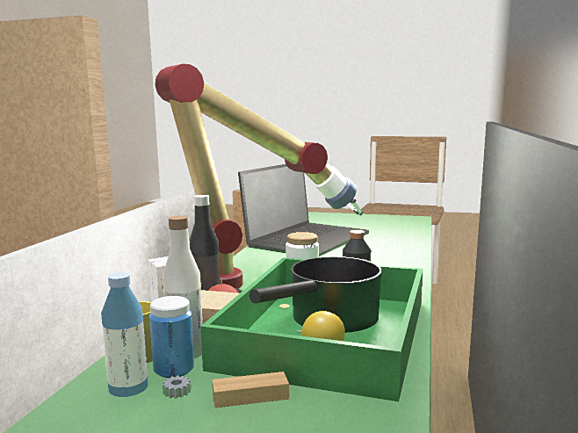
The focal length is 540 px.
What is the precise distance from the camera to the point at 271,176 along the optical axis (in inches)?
65.81

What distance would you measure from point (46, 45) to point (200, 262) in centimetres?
172.6

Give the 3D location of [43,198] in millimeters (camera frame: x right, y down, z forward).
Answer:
(-1130, -81, 2464)

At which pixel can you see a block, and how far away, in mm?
[249,389], 732 mm

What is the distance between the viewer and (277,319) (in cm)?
102.8

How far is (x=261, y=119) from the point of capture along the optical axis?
1211mm

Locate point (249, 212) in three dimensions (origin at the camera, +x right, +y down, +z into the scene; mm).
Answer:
(-115, -10, 1577)

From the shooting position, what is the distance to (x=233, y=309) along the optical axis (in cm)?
91.0

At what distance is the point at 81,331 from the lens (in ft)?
4.472

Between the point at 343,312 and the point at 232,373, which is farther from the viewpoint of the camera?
the point at 343,312

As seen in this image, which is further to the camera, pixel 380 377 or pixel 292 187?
pixel 292 187

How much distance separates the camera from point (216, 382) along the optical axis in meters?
0.747

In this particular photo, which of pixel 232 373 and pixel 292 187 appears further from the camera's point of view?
pixel 292 187

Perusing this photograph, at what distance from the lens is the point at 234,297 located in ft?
3.177

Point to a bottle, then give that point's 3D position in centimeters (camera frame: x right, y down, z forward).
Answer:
(124, 339), at (-22.9, 17.1, 74.0)

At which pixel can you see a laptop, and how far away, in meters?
[282, 211], 1.718 meters

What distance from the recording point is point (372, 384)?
0.748 metres

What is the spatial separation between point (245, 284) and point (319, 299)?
32.7 cm

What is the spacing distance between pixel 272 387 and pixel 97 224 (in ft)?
2.860

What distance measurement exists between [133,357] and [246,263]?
66.9cm
